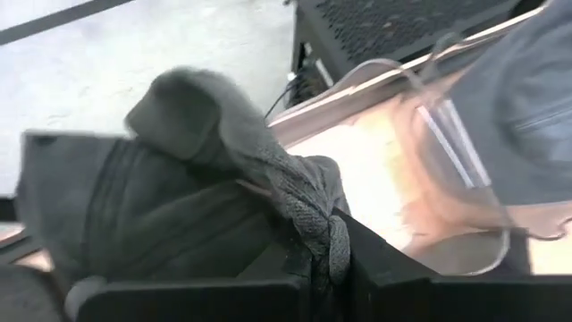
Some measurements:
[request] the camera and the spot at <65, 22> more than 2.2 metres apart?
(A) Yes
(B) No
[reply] (B)
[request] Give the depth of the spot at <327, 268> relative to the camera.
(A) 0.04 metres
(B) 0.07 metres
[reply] (B)
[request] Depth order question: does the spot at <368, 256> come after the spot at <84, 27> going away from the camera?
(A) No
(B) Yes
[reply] (A)
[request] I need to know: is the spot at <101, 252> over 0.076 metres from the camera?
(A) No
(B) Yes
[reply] (B)
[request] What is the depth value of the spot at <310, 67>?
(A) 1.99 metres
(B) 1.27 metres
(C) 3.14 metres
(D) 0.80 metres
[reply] (D)
